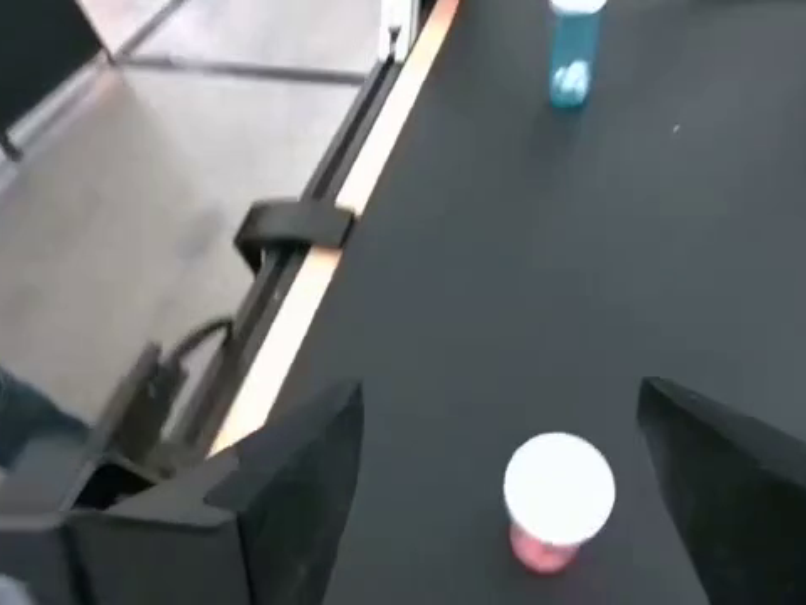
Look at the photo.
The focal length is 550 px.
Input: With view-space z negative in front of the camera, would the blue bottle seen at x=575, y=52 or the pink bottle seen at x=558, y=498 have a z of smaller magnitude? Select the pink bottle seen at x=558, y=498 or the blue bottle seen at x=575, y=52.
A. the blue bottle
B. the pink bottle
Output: B. the pink bottle
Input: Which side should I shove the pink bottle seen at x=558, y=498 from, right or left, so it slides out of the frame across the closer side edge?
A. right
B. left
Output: B. left
